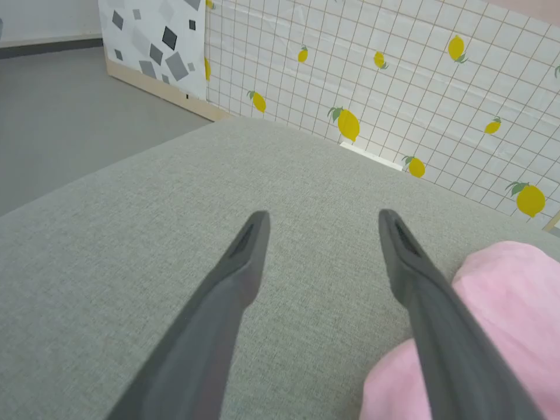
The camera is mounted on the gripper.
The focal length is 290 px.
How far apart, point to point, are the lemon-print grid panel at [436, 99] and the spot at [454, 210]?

54.2 cm

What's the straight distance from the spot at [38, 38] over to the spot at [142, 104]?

71.9 cm

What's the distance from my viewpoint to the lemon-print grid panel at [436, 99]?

73.3 cm

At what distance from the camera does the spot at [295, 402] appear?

16.6 cm

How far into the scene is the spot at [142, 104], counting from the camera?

120.2 cm

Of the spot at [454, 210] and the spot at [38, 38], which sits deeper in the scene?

the spot at [38, 38]

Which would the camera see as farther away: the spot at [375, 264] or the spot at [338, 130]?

the spot at [338, 130]

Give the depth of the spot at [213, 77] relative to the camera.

105.3 cm

